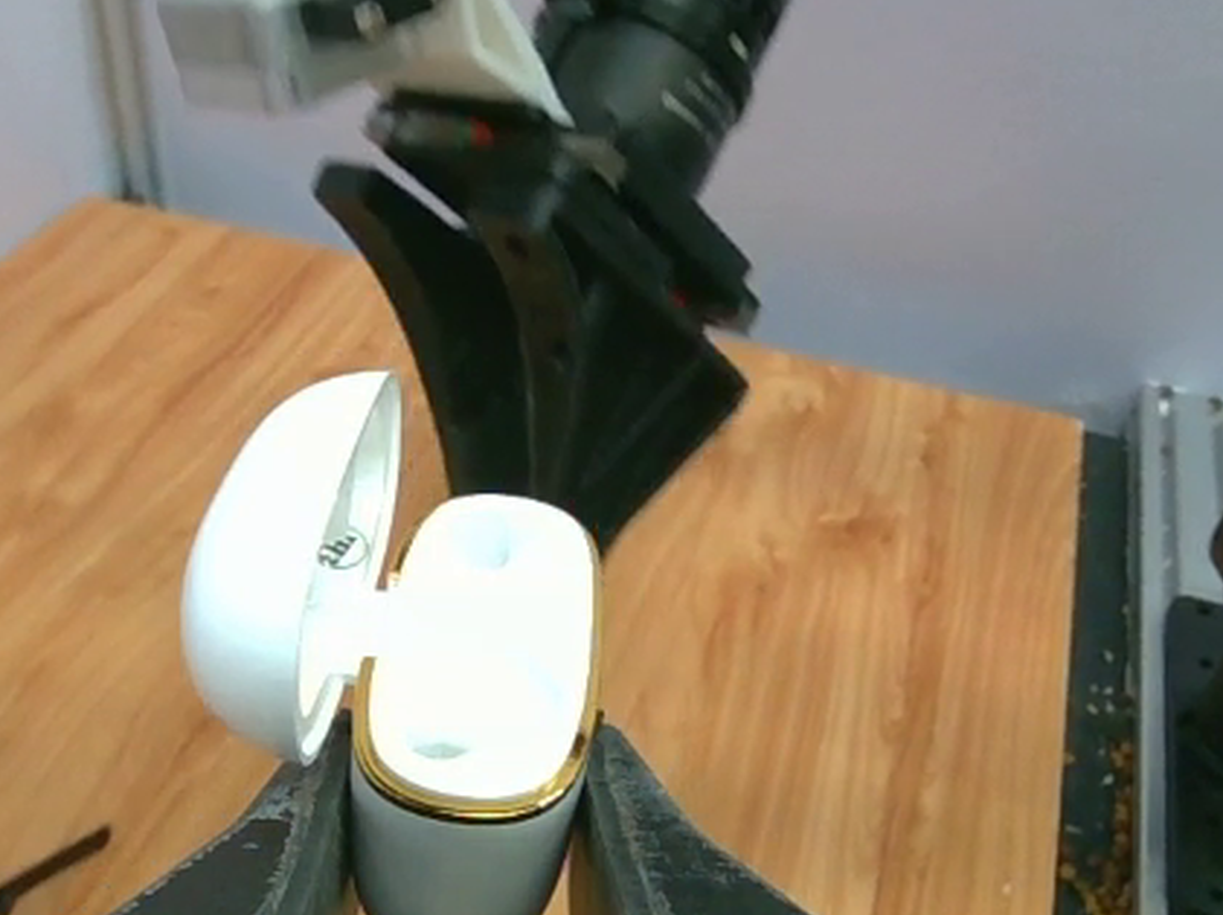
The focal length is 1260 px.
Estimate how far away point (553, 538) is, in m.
0.13
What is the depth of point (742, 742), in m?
0.57
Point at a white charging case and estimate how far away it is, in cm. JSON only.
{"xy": [454, 637], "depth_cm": 12.3}
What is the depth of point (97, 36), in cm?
88.0
